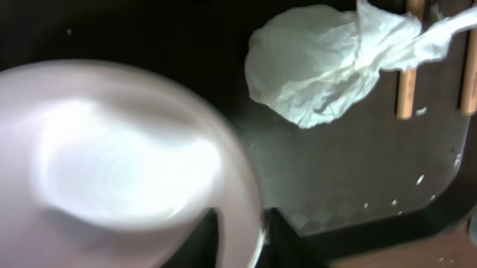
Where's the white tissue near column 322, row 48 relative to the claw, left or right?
right
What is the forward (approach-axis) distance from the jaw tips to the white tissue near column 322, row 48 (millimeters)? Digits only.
35
